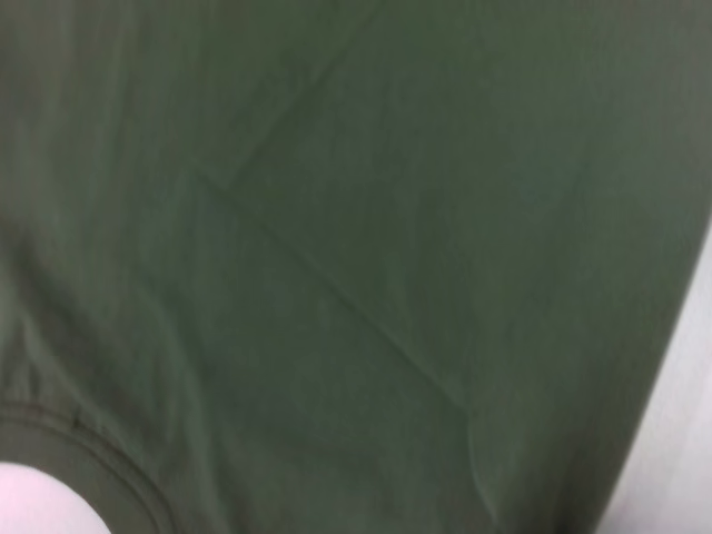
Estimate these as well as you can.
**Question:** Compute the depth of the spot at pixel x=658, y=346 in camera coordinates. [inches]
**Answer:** 7.7 in.

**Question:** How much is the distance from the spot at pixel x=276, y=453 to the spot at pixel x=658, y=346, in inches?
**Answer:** 5.2 in.

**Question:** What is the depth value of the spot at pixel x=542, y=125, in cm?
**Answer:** 21.2 cm.

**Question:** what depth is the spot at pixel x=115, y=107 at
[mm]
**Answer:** 290 mm.

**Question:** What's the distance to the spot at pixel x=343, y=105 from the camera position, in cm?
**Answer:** 24.3 cm.

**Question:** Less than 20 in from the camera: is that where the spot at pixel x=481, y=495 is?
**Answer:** Yes.

